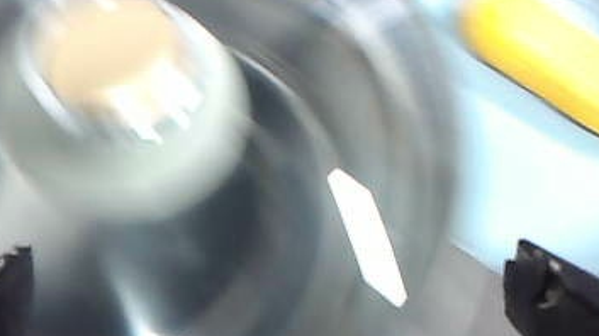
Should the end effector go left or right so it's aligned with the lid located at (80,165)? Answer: left
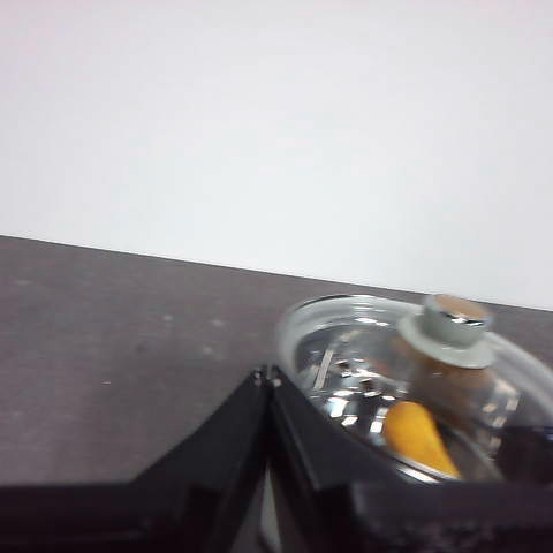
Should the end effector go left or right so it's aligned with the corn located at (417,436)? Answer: right
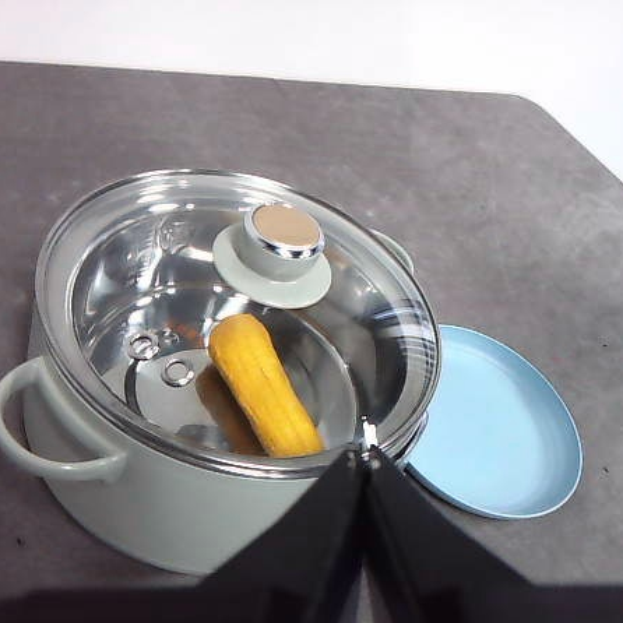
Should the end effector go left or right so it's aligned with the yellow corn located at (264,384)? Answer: left
